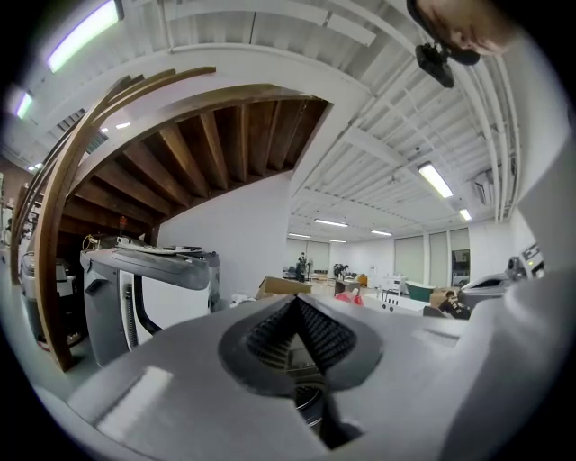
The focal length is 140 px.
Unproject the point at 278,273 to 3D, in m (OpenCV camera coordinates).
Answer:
(-0.179, 0.621, 1.828)

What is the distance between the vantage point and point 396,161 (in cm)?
136.9

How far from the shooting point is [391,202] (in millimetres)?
2693

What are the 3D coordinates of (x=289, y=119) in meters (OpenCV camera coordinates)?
(-0.019, -1.026, 1.060)

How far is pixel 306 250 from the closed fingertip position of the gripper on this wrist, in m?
6.26

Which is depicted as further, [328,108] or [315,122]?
[315,122]

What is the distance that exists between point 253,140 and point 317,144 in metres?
0.68

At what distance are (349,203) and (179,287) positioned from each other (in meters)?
3.34

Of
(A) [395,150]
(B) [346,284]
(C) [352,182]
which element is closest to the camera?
(A) [395,150]

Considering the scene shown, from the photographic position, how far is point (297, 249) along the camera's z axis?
244.39 inches

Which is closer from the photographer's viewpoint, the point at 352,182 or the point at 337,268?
the point at 352,182

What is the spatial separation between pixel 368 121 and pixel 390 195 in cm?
190.4

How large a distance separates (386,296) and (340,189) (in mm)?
2598

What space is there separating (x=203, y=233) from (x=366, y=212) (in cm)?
381.9

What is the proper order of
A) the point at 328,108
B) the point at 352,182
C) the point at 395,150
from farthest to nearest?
the point at 352,182, the point at 395,150, the point at 328,108

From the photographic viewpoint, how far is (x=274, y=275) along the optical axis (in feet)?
5.91

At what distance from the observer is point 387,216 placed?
348.5cm

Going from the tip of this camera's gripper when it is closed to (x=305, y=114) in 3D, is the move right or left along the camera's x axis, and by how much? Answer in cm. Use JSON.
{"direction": "right", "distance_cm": 13.4}

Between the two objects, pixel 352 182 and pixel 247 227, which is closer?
pixel 247 227

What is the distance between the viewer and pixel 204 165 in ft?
3.66

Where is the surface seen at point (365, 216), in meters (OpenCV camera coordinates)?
(2.254, -0.374, 3.785)

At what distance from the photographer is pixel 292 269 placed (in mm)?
6159

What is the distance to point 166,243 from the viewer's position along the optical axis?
1.37 meters

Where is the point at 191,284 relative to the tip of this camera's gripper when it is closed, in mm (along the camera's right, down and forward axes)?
(-449, 190, 381)

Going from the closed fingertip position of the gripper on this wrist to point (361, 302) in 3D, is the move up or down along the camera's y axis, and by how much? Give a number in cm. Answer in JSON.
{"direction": "down", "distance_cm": 30.4}

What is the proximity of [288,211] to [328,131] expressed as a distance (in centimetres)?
123.7

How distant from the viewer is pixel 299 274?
19.875ft
